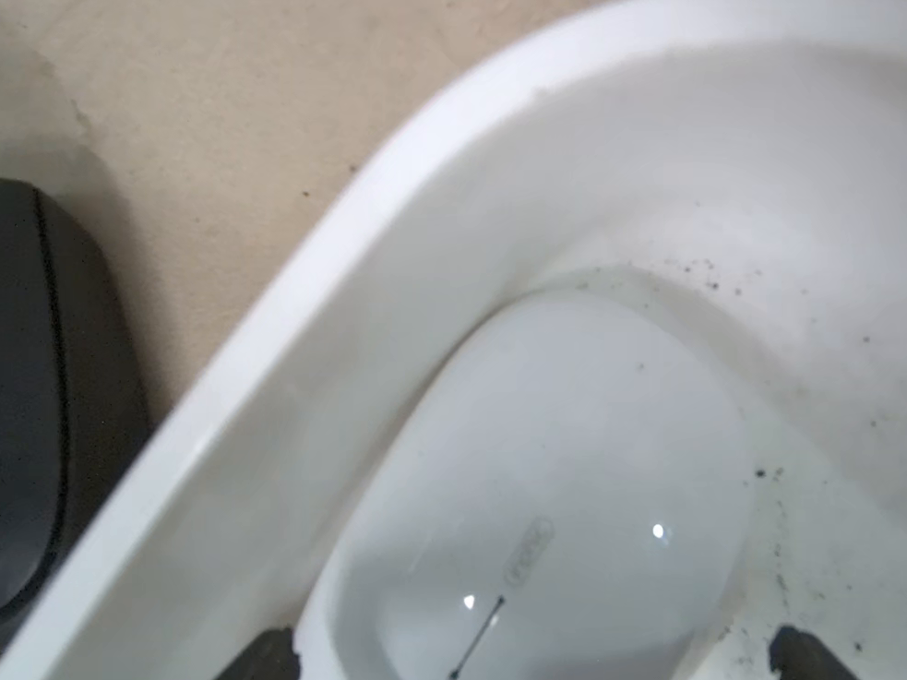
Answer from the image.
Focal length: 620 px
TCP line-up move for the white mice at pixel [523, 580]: left by 0 centimeters, then up by 1 centimeter
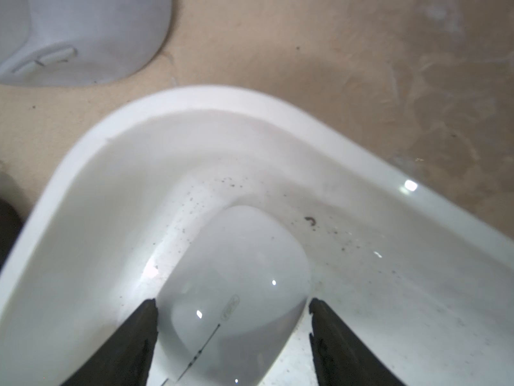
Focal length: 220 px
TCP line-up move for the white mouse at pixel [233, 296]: left by 0 centimeters, then up by 1 centimeter
